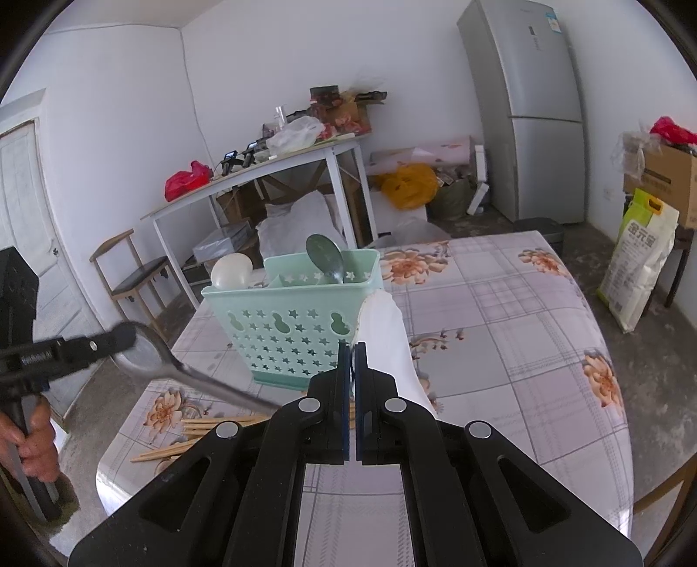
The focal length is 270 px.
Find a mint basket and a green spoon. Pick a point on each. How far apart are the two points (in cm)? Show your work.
Mint basket: at (292, 332), depth ≈ 23.7 cm
Green spoon: at (325, 257), depth ≈ 24.2 cm
Offset across the image ≈ 7.4 cm
Depth offset = 24.2 - 23.7 = 0.5 cm
Distance = √(offset across the image² + depth offset²) = √(7.4² + 0.5²) = 7.4 cm
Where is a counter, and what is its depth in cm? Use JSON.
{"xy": [501, 349], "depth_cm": 27.1}
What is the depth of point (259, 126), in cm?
188.2
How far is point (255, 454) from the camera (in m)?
0.062
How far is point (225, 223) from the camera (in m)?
1.768
